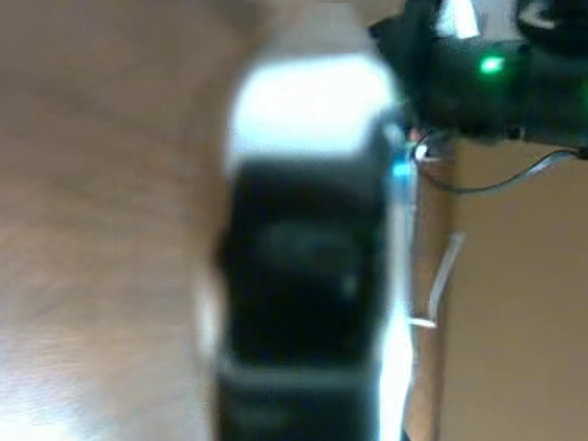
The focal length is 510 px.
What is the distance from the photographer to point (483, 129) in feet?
0.910

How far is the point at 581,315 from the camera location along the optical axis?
82.4 cm

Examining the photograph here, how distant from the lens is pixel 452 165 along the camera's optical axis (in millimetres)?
931

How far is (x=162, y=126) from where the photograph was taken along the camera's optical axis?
0.954 ft

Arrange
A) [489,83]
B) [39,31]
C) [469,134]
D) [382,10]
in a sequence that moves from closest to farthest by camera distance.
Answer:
1. [39,31]
2. [489,83]
3. [469,134]
4. [382,10]

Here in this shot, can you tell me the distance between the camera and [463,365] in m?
0.919

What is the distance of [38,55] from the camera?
0.227m

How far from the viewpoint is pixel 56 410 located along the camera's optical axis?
0.243 m

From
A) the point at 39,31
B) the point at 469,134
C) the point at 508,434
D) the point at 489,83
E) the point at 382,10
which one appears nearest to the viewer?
the point at 39,31

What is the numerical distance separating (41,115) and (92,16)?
5.7 cm

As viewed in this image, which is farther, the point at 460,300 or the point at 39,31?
the point at 460,300

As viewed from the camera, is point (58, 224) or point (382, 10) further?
point (382, 10)

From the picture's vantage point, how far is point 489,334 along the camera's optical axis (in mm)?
905

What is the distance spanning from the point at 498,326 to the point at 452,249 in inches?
6.43

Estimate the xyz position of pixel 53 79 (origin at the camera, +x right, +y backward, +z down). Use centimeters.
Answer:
(-10.8, -23.4, -6.4)

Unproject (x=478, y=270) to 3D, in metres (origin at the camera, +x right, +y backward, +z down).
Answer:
(0.350, -0.932, 0.095)

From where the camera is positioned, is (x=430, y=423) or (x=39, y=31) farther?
(x=430, y=423)

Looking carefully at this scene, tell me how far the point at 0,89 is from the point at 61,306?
9.9 cm

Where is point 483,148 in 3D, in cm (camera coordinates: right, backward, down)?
(37.2, -96.2, -14.2)

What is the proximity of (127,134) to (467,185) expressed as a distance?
2.693ft

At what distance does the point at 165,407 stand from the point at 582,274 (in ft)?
2.558

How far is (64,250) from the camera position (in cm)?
24.2

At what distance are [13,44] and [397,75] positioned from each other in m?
0.192
